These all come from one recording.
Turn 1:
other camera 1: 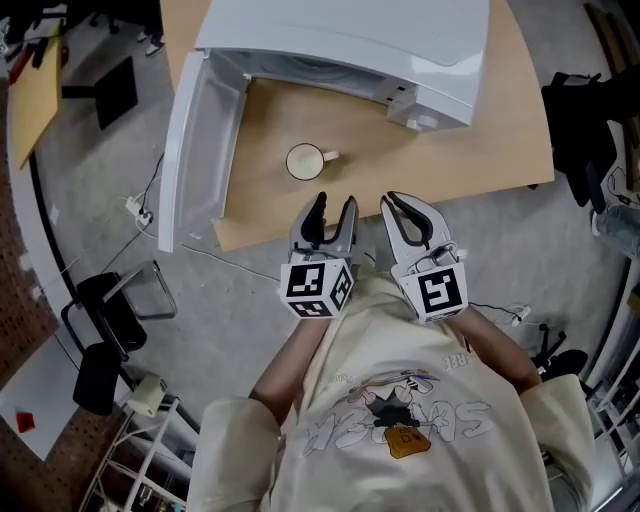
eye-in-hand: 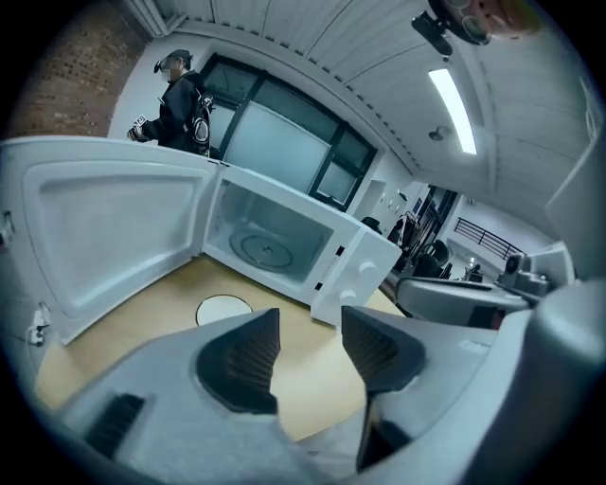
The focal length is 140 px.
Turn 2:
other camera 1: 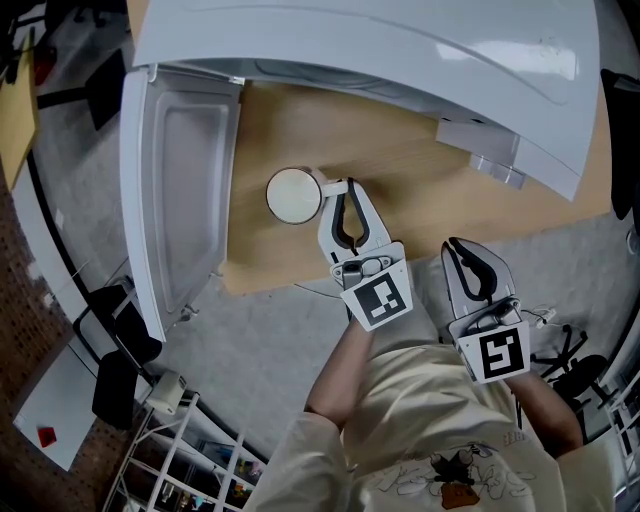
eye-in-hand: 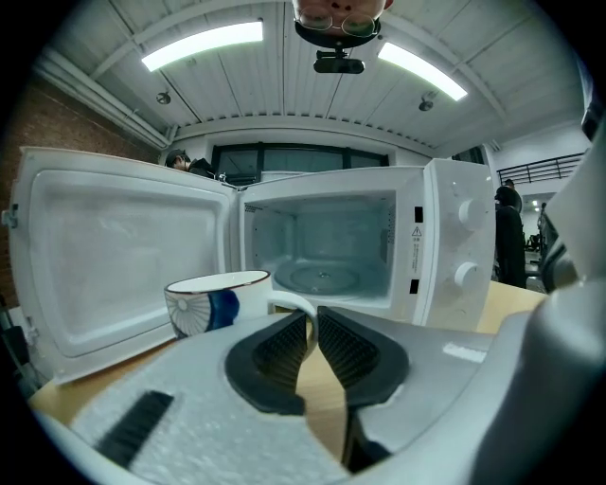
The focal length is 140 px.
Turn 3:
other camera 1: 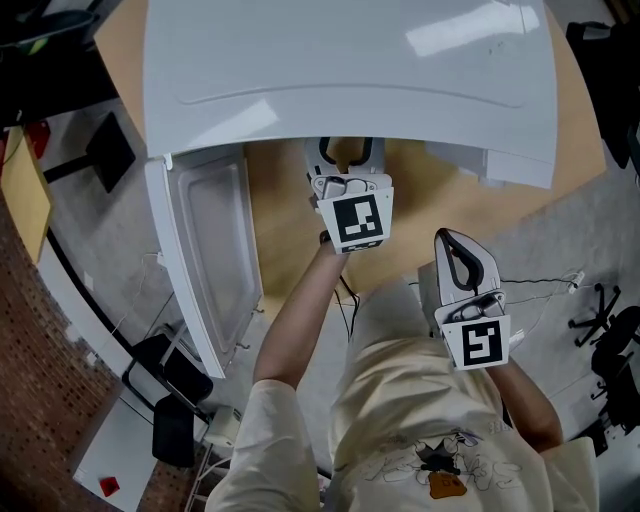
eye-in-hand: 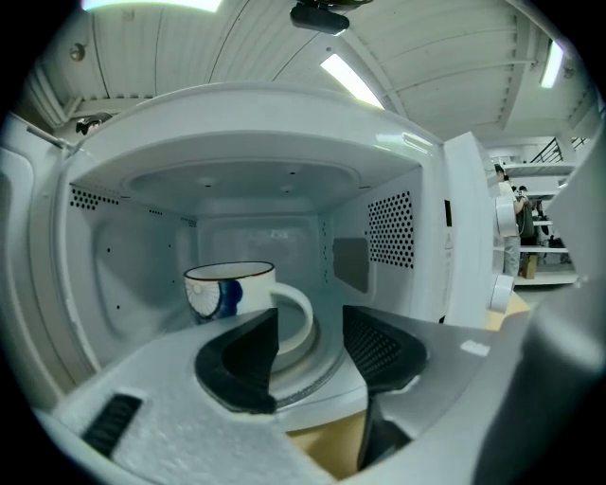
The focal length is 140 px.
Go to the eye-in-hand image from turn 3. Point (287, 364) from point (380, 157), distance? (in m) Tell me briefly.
Straight line: 0.185m.

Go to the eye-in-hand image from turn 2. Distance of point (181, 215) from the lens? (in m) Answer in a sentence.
It's about 0.161m away.

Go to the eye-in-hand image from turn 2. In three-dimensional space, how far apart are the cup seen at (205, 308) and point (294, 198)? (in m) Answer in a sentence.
That's roughly 0.214m.

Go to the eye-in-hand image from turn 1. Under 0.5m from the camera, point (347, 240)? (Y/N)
Y.

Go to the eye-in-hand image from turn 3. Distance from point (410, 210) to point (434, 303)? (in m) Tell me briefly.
About 0.077m, straight-line.

